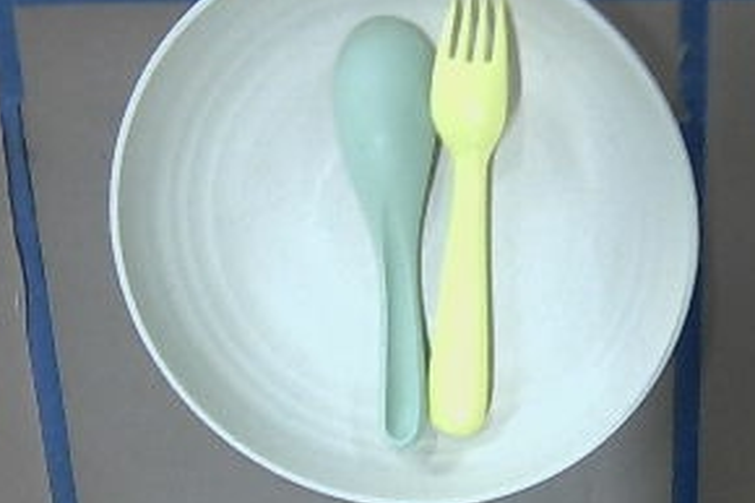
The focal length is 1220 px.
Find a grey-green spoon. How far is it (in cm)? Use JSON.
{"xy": [381, 69], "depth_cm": 40.4}
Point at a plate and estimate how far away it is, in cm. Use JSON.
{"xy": [243, 256], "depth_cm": 43.7}
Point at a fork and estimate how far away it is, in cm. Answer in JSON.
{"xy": [469, 69], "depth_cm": 40.0}
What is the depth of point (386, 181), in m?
0.41
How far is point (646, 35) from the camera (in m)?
0.41
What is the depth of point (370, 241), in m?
0.43
